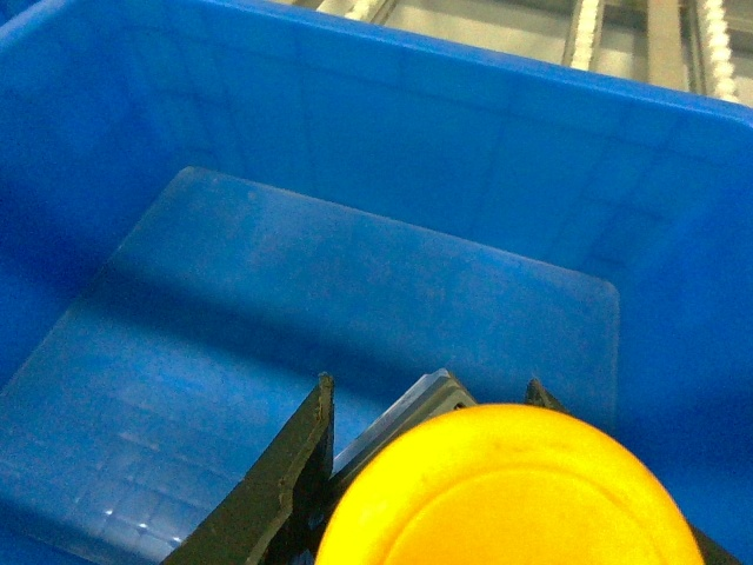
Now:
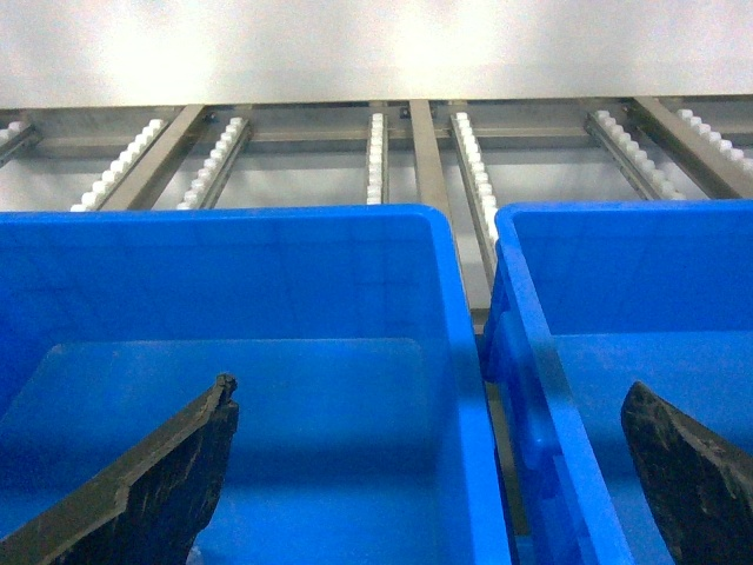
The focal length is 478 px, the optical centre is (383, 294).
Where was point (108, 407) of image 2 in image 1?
[235, 259]
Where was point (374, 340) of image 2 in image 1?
[561, 270]
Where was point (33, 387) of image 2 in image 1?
[158, 211]
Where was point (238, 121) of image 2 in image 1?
out of view
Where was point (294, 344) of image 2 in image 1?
[460, 245]
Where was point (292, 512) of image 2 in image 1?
hidden
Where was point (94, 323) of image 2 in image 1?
[234, 153]
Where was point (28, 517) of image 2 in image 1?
[142, 359]
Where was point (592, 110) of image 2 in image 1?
out of view
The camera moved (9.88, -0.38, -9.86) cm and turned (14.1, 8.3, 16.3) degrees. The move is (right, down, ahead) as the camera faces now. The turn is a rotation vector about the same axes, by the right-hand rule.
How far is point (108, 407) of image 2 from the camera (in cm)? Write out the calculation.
In image 1: (235, 259)
Lens distortion: small
Without the rotation = (235, 259) rotated by (-14.1, -8.3, -16.3) degrees = (164, 435)
Parallax in x = 164 - 108 = 56 px
Pixels from centre = 164 - 383 = -219 px
Depth = (focal length · move right - pixels from centre · move ahead) / parallax = (478 · 9.88 - (-219) · (-9.86)) / 56 = (4722.64 - 2159.34) / 56 = 2563.3 / 56 = 45.8 cm
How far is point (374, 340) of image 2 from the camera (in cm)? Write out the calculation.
In image 1: (561, 270)
Lens distortion: small
Without the rotation = (561, 270) rotated by (-14.1, -8.3, -16.3) degrees = (490, 348)
Parallax in x = 490 - 374 = 116 px
Pixels from centre = 490 - 383 = 107 px
Depth = (focal length · move right - pixels from centre · move ahead) / parallax = (478 · 9.88 - 107 · (-9.86)) / 116 = (4722.64 - (-1055.02)) / 116 = 5777.66 / 116 = 49.8 cm
